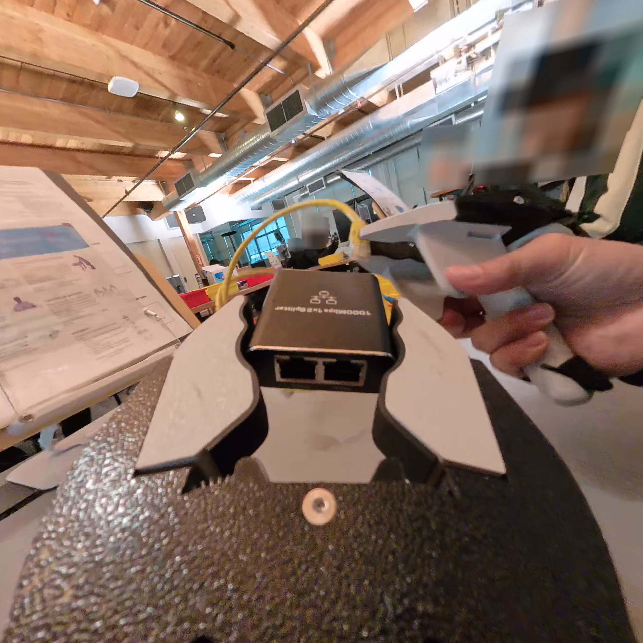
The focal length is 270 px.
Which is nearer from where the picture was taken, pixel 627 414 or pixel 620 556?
pixel 620 556

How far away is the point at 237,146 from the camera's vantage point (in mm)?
4350

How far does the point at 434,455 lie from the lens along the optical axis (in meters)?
0.061

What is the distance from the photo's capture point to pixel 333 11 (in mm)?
3156

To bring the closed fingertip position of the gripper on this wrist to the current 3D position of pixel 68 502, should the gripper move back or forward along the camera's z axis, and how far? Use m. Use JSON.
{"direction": "back", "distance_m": 0.090}

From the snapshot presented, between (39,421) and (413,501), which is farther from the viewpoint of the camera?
(39,421)

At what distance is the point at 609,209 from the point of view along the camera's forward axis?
680 millimetres

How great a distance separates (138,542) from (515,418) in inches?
3.34

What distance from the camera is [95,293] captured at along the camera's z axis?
1.420ft

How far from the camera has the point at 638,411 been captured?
0.221 meters

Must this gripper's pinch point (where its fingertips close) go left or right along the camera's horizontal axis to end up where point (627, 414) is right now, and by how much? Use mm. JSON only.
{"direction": "right", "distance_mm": 251}

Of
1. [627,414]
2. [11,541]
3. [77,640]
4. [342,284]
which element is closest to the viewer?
[77,640]

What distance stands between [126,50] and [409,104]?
167.95 inches

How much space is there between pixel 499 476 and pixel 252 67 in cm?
506.8

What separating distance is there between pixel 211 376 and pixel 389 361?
0.058m

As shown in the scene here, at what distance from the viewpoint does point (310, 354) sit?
0.094m

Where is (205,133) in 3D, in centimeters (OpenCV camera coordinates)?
(-206.9, -336.8, 482.3)

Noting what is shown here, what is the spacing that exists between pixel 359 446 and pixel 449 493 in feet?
0.760

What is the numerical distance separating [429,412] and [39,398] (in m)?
0.449

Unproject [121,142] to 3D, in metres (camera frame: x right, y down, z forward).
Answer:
(-2.845, -2.541, 3.829)

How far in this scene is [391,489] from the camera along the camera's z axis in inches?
2.02

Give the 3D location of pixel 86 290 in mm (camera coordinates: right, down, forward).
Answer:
(-373, -50, 428)

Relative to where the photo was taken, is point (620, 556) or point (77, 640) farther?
point (620, 556)

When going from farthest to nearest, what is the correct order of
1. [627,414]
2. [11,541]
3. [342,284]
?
1. [11,541]
2. [627,414]
3. [342,284]

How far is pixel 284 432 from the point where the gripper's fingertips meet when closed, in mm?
238

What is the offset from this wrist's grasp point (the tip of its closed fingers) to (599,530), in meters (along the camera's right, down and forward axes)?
(0.052, 0.049, -0.093)

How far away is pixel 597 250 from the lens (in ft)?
0.463
